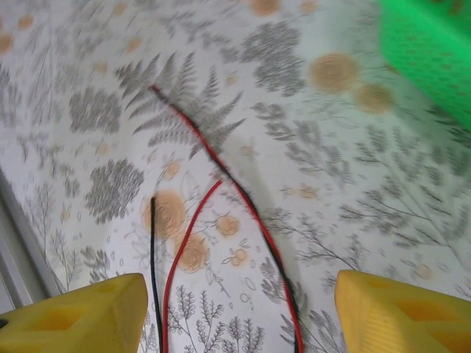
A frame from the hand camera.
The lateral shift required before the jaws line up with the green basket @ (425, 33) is 3.9 inches to the right.
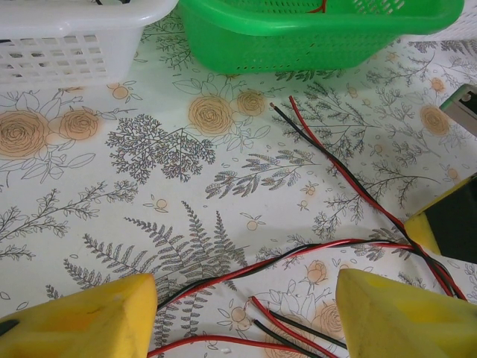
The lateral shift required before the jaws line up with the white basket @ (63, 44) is 3.9 inches to the left.
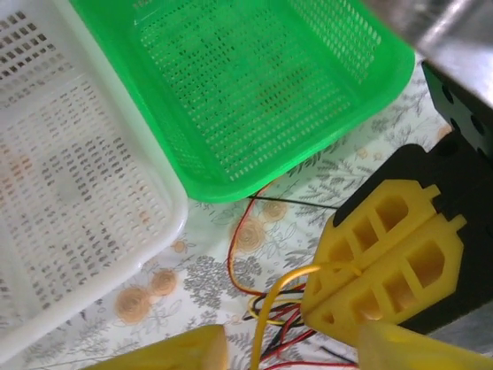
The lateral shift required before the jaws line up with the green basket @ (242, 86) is 2.3 inches to the left.
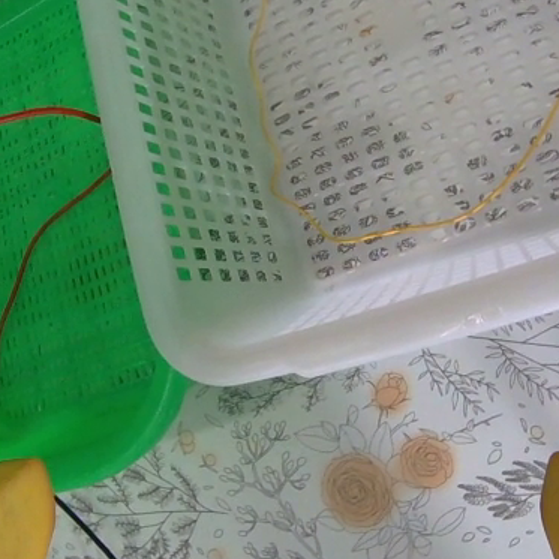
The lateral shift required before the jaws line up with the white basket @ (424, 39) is 2.9 inches to the right.
